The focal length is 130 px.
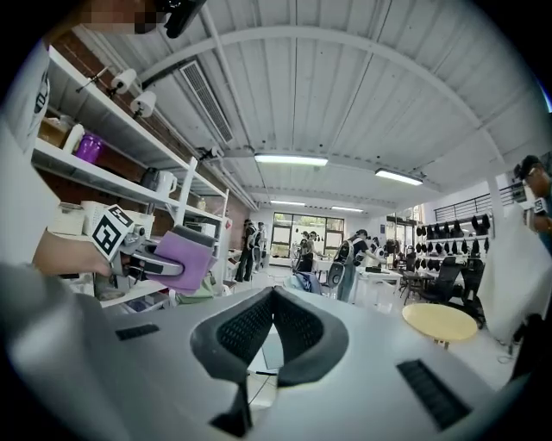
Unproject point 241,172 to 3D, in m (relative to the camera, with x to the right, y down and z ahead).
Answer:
(-0.917, -1.372, 3.303)

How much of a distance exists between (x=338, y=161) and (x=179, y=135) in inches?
104.60

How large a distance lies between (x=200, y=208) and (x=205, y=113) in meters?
1.27

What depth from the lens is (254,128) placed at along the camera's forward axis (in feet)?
5.97

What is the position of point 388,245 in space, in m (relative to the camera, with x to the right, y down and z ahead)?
(5.269, 0.994, 4.907)

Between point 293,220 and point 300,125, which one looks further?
point 293,220

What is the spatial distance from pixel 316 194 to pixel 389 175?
231.7 cm

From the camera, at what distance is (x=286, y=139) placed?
2019mm

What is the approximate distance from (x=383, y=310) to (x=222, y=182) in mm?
4452

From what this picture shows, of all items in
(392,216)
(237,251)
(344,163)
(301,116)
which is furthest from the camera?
(392,216)

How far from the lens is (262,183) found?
12.654 feet

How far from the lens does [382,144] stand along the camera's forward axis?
5.252 ft

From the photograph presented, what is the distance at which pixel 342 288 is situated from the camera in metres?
2.05

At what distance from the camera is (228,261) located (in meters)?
2.77

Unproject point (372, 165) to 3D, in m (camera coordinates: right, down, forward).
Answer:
(1.921, -1.152, 2.112)

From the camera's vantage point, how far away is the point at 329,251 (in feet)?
14.71

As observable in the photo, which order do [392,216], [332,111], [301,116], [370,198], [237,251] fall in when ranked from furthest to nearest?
[392,216]
[370,198]
[237,251]
[301,116]
[332,111]

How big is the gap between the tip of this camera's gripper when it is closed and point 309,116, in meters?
2.13

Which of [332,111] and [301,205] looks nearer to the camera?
[332,111]

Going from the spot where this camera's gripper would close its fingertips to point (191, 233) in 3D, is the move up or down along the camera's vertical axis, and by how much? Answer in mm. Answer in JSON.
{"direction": "up", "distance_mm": 31}

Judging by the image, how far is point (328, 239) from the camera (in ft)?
14.87

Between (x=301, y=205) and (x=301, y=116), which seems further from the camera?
(x=301, y=205)

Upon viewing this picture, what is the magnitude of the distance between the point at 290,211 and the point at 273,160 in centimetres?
281.4

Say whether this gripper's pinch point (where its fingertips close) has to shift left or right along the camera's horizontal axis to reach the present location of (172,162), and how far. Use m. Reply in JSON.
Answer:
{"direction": "left", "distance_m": 1.080}

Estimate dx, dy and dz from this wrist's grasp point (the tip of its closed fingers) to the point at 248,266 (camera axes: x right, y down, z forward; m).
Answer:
(-0.677, 1.059, 3.143)

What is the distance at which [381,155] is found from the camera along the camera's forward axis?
1857mm

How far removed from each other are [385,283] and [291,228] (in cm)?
333.6
